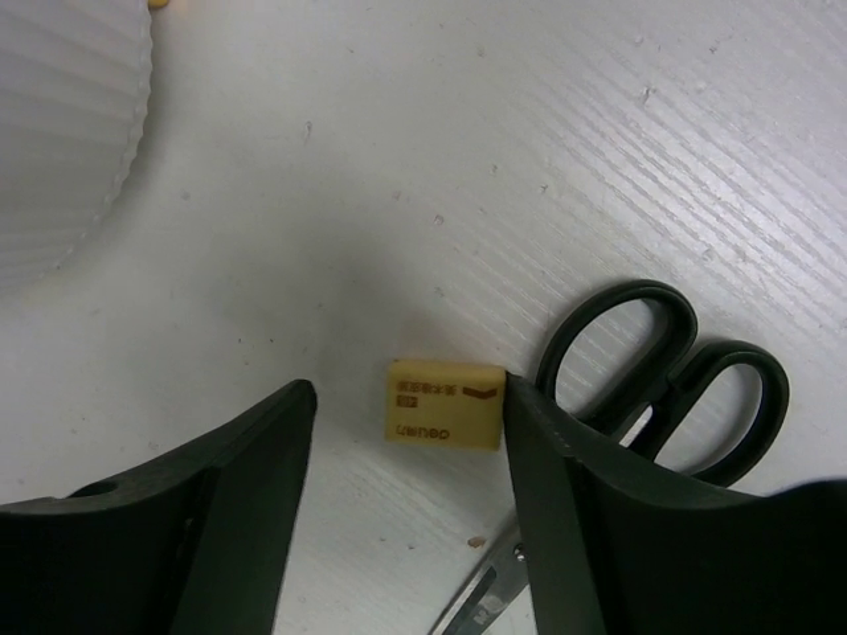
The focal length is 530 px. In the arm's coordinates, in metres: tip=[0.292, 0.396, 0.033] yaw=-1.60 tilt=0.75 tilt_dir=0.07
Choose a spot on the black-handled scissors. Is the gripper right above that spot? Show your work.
Black-handled scissors: pixel (662, 384)
Spot straight below the gripper: (407, 388)
Gap right in the image ≈ 0.069 m
Gap up in the image ≈ 0.003 m
Image right, in the arm's axes = (cos(yaw), sin(yaw)) = (cos(-1.60), sin(-1.60)) = (-0.029, -1.000)
Image up, in the arm's axes = (-sin(yaw), cos(yaw)) = (1.000, -0.029)
Move = gap right · image right + gap up · image up = 0.069 · (-0.029, -1.000) + 0.003 · (1.000, -0.029) = (0.001, -0.069) m
Goal = tip + move = (0.292, 0.396) + (0.001, -0.069) = (0.293, 0.327) m
Distance to move = √(0.001² + (-0.069)²) = 0.069 m
Lined up (within 0.02 m)? 0.069 ≥ 0.02, so no
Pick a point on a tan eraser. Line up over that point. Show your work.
Tan eraser: pixel (442, 404)
Spot straight below the gripper: (407, 388)
Gap right in the image ≈ 0.010 m
Gap up in the image ≈ -0.003 m
Image right, in the arm's axes = (cos(yaw), sin(yaw)) = (cos(-1.60), sin(-1.60)) = (-0.029, -1.000)
Image up, in the arm's axes = (-sin(yaw), cos(yaw)) = (1.000, -0.029)
Move = gap right · image right + gap up · image up = 0.010 · (-0.029, -1.000) + (-0.003) · (1.000, -0.029) = (-0.003, -0.010) m
Goal = tip + move = (0.292, 0.396) + (-0.003, -0.010) = (0.289, 0.386) m
Distance to move = √((-0.003)² + (-0.010)²) = 0.010 m
Lined up before moving (within 0.02 m)? 0.010 < 0.02, so yes
